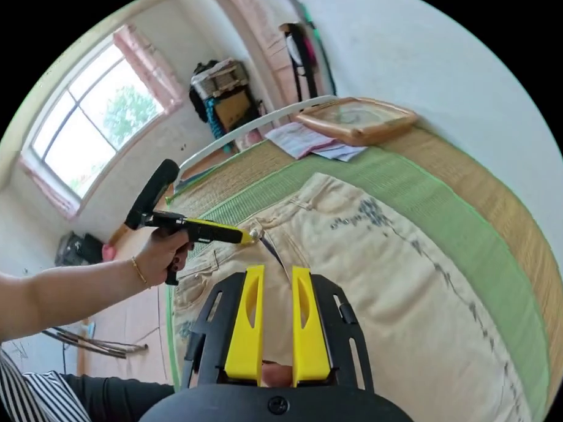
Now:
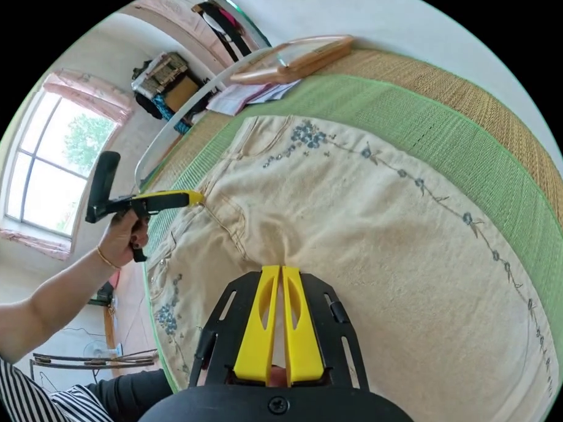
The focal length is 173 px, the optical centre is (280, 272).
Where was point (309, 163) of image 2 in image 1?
[371, 239]
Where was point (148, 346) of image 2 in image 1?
[125, 340]
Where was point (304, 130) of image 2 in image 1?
[370, 207]
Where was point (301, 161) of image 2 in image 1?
[365, 234]
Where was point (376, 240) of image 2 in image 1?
[412, 315]
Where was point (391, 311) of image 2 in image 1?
[413, 365]
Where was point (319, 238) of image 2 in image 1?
[373, 305]
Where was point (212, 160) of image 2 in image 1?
[272, 196]
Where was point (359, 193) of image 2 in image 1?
[406, 276]
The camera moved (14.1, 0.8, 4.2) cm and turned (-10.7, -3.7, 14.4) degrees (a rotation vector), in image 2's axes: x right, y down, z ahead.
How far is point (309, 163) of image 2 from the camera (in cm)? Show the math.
Same point in image 1: (371, 239)
Lens distortion: too large to triangulate
Depth ≈ 27.8 cm
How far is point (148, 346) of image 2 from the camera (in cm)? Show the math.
Same point in image 1: (125, 340)
Lens distortion: too large to triangulate
Depth ≈ 174.8 cm
